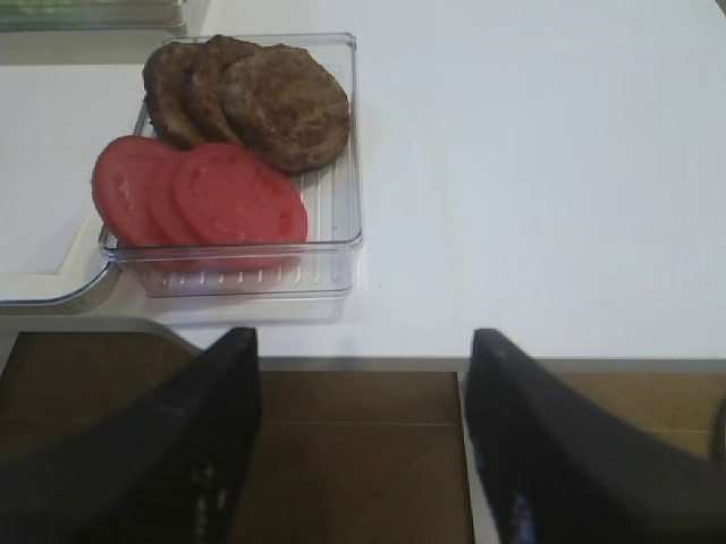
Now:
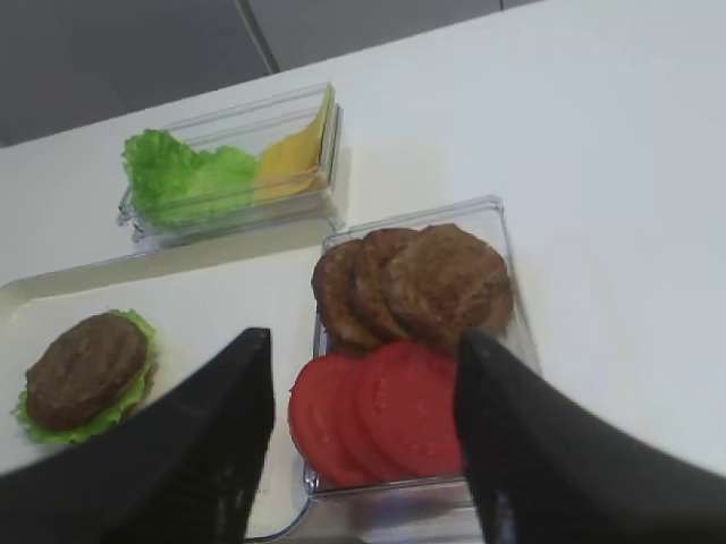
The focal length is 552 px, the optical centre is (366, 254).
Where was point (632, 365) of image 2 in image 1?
[440, 202]
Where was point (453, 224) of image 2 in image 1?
[304, 50]
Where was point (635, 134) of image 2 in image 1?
[488, 24]
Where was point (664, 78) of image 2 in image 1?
out of view
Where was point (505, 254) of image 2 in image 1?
[349, 92]
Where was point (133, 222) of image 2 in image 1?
out of view
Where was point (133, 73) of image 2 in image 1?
out of view
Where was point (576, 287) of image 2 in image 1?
[408, 137]
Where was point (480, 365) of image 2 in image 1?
on the gripper
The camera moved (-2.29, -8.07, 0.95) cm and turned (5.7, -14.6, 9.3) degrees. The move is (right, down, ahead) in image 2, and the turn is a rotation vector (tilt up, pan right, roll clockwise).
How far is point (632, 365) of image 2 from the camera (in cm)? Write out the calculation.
Match in image 1: (440, 202)
Lens distortion: small
Without the rotation = (440, 202) rotated by (-5.7, 14.6, -9.3) degrees = (585, 232)
Disparity in y = 232 − 365 = -133 px
Pixels from centre = 232 − 254 = -22 px
Depth = (focal length × move down − pixels from centre × move ahead) ÷ disparity = (552 × (-8.07) − (-22) × 0.95) ÷ (-133) = (-4454.64 − (-20.9)) ÷ (-133) = -4433.74 ÷ (-133) = 33.3 cm
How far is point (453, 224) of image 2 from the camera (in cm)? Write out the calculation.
Match in image 1: (304, 50)
Lens distortion: small
Without the rotation = (304, 50) rotated by (-5.7, 14.6, -9.3) degrees = (418, 112)
Disparity in y = 112 − 224 = -112 px
Pixels from centre = 112 − 254 = -142 px
Depth = (focal length × move down − pixels from centre × move ahead) ÷ disparity = (552 × (-8.07) − (-142) × 0.95) ÷ (-112) = (-4454.64 − (-134.9)) ÷ (-112) = -4319.74 ÷ (-112) = 38.6 cm
